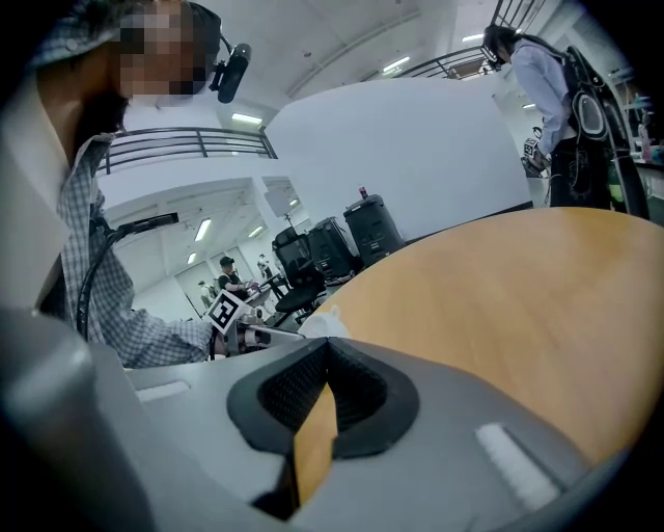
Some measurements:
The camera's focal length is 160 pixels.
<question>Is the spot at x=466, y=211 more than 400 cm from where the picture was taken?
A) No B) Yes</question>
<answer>A</answer>
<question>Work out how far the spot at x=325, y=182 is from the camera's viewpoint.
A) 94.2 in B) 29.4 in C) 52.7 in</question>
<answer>A</answer>
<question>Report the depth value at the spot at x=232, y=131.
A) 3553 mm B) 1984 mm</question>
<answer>B</answer>
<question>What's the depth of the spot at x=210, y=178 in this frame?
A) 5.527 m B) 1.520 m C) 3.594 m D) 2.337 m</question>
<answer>B</answer>
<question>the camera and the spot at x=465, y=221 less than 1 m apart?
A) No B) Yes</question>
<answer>A</answer>
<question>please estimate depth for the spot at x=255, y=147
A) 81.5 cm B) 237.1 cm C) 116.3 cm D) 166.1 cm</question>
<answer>B</answer>
